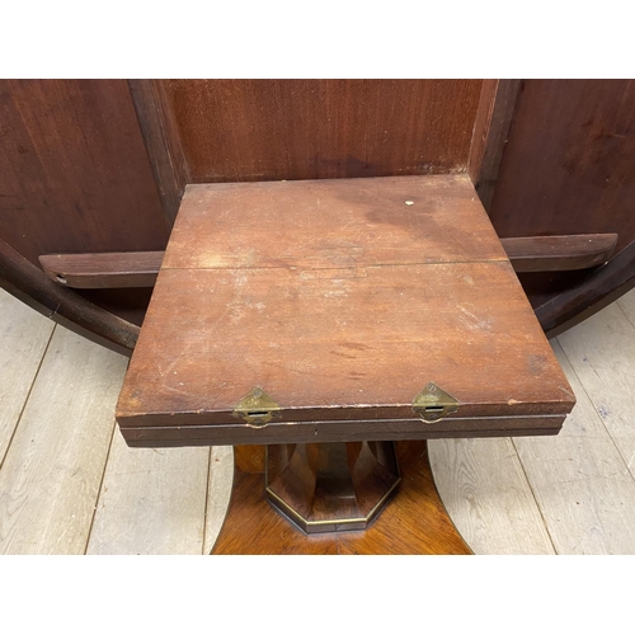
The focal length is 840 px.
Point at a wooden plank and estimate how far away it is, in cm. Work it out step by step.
Position in the image: (151, 259)
Edge pixels: (45, 269), (614, 244)
Size in the image = √((614 - 45)² + (269 - 244)²) = 570 px
Real size ≈ 86.4 cm
Distance = focal length × real size / size in the image = 840 × 86.4 / 570 = 127.3 cm
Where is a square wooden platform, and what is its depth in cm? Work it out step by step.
Position in the image: (338, 320)
Edge pixels: (144, 324), (532, 316)
Size in the image = √((532 - 144)² + (324 - 316)²) = 388 px
Real size ≈ 45.2 cm
Distance = focal length × real size / size in the image = 840 × 45.2 / 388 = 97.9 cm
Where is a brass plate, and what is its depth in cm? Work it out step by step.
Position in the image: (257, 408)
Edge pixels: (234, 410), (280, 407)
Size in the image = √((280 - 234)² + (410 - 407)²) = 46 px
Real size ≈ 5.0 cm
Distance = focal length × real size / size in the image = 840 × 5.0 / 46 = 91.3 cm
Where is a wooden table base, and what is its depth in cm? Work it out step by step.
Position in the image: (382, 537)
Edge pixels: (227, 514), (448, 517)
Size in the image = √((448 - 227)² + (517 - 514)²) = 221 px
Real size ≈ 33.3 cm
Distance = focal length × real size / size in the image = 840 × 33.3 / 221 = 126.6 cm
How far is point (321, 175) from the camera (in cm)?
120.6
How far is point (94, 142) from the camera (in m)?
1.153
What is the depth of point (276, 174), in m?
1.198
